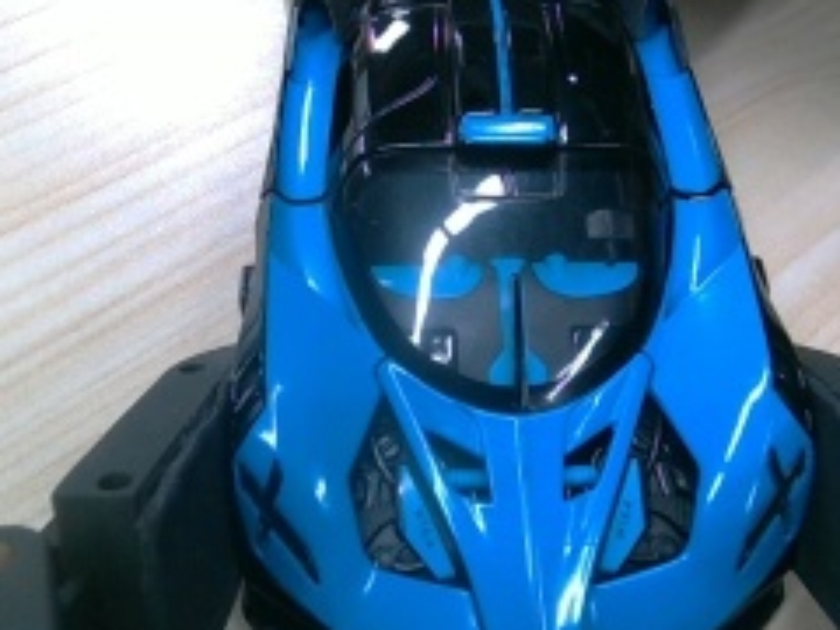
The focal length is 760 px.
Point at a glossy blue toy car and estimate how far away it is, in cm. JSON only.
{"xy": [523, 400], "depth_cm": 7.6}
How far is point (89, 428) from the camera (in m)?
0.112
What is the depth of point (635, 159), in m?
0.084
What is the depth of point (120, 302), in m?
0.123
